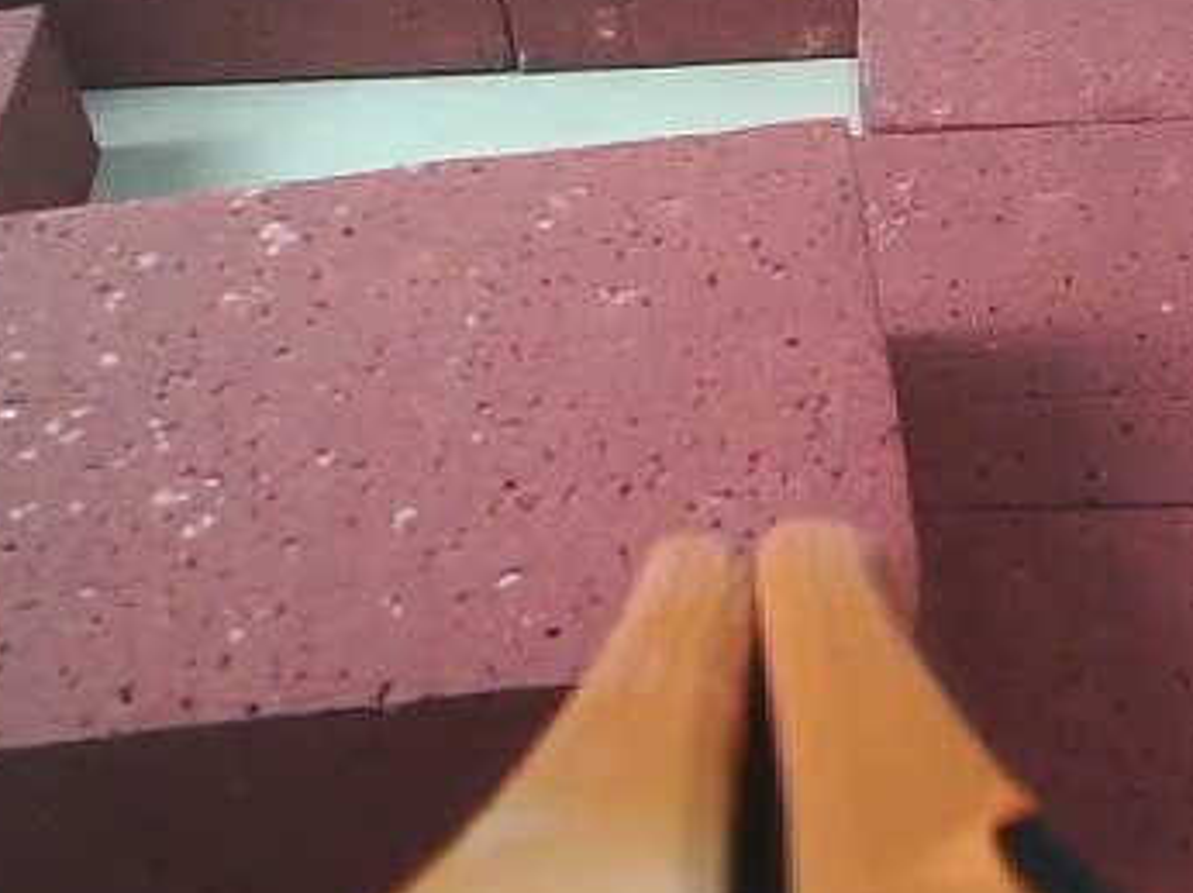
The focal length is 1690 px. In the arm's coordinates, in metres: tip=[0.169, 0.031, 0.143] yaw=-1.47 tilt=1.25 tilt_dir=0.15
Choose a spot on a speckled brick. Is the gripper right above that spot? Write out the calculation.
Speckled brick: pixel (74, 512)
Spot straight below the gripper: below the image
Gap right in the image ≈ -0.108 m
Gap up in the image ≈ 0.088 m
Image right, in the arm's axes = (cos(yaw), sin(yaw)) = (cos(-1.47), sin(-1.47)) = (0.101, -0.995)
Image up, in the arm's axes = (-sin(yaw), cos(yaw)) = (0.995, 0.101)
Move = gap right × image right + gap up × image up = -0.108 × (0.101, -0.995) + 0.088 × (0.995, 0.101) = (0.077, 0.116) m
New position = tip + move = (0.169, 0.031) + (0.077, 0.116) = (0.246, 0.147) m
Length of the move = √(0.077² + 0.116²) = 0.139 m
Lined up (within 0.02 m)? 0.139 ≥ 0.02, so no
